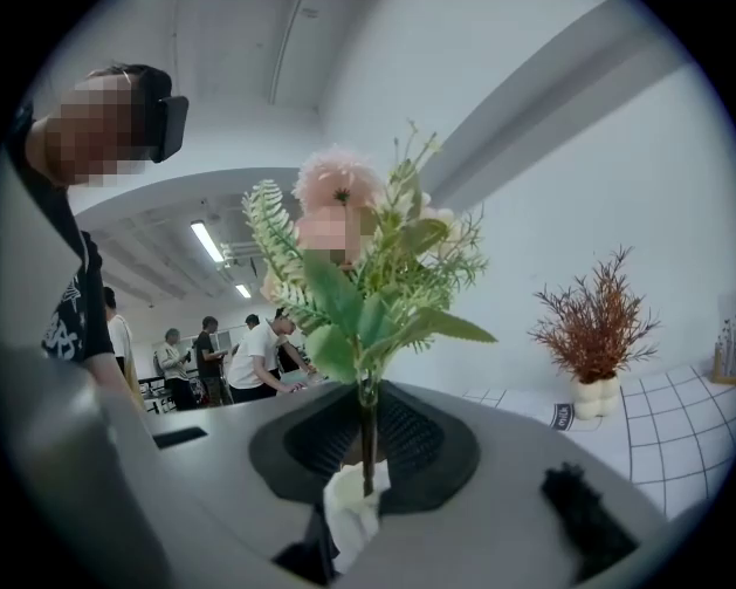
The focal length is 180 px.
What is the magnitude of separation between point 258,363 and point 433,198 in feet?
4.765

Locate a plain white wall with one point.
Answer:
[648, 192]

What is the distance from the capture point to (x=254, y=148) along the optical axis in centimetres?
86.0

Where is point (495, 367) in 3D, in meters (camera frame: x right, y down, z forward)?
(0.452, 0.259, 0.519)

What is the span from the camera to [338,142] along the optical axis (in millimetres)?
911

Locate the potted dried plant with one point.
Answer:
[593,334]

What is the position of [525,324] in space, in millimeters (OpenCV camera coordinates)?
(472, 92, 417)

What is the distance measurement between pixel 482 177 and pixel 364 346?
64.3 centimetres

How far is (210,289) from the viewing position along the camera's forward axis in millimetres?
3398

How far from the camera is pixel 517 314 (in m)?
0.437

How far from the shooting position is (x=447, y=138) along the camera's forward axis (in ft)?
1.202

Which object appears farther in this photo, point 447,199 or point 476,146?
point 447,199

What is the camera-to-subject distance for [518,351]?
441 mm

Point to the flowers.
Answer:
[358, 274]

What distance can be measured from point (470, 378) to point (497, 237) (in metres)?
0.545

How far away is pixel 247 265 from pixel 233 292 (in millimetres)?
936

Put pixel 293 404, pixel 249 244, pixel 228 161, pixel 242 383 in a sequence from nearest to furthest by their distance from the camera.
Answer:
1. pixel 293 404
2. pixel 228 161
3. pixel 242 383
4. pixel 249 244

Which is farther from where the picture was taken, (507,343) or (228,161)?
(228,161)

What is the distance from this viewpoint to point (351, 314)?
0.321 ft

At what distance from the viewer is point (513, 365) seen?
45.9 cm
